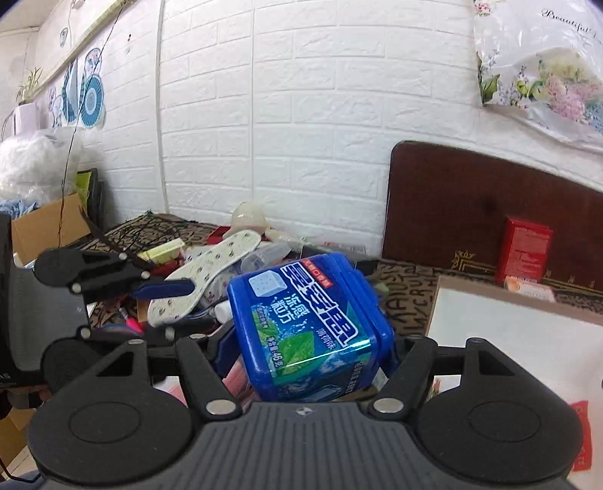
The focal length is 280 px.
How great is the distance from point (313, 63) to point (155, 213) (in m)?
0.617

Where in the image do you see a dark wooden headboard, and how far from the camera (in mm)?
(473,204), 448 mm

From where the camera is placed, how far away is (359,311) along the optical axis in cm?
10.3

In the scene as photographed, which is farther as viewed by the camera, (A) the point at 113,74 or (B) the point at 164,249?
(A) the point at 113,74

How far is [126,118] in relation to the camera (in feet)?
2.325

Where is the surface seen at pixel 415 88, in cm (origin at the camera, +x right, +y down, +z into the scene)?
(20.5, -28.8, 42.7)

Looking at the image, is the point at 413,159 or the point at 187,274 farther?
the point at 413,159

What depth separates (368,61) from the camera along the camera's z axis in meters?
0.438

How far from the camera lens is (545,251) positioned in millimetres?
374

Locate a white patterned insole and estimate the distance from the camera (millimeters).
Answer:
(204,276), 370 millimeters

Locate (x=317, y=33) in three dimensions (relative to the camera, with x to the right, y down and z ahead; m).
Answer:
(0.029, -0.424, 0.446)

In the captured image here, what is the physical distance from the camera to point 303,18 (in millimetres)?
438

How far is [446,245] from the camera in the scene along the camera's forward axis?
1.631 feet

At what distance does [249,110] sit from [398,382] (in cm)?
61.9

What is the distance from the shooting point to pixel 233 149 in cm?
61.9

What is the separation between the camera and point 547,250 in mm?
372

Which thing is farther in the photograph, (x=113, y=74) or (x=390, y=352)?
(x=113, y=74)

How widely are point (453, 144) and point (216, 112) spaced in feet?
1.705

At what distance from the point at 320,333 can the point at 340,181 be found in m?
0.491
